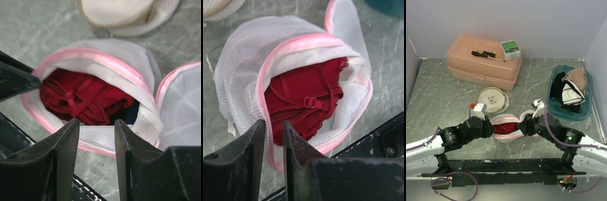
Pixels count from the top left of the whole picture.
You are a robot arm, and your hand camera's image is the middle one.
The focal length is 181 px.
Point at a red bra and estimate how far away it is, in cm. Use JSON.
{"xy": [300, 96], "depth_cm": 18.4}
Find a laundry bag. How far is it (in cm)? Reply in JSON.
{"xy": [242, 62], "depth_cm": 17.0}
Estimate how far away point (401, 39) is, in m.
0.43
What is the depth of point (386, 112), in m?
0.40
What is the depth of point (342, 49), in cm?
20.2
